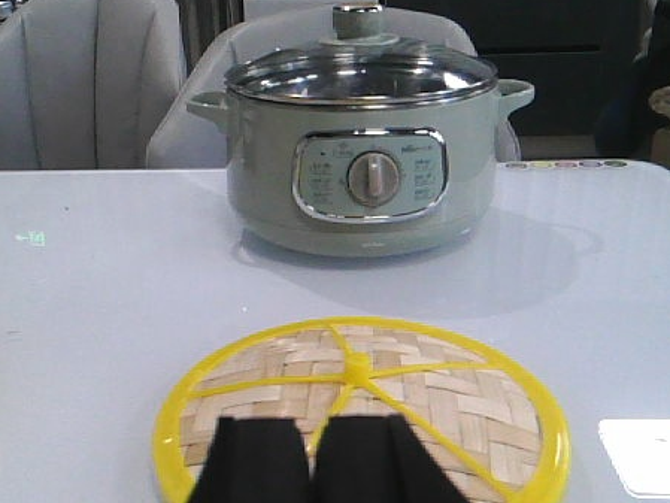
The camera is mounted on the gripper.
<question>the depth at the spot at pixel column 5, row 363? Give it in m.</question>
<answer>0.485</answer>
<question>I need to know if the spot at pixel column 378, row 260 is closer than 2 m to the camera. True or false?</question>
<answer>True.</answer>
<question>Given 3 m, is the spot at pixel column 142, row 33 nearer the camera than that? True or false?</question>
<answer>True.</answer>
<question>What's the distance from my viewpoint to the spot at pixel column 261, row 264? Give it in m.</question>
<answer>0.629</answer>
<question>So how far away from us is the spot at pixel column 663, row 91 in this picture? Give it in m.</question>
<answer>1.665</answer>
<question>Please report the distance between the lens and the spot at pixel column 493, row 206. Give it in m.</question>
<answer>0.753</answer>
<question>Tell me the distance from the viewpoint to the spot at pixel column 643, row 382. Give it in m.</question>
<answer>0.461</answer>
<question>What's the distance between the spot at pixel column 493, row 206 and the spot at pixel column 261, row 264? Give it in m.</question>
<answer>0.261</answer>
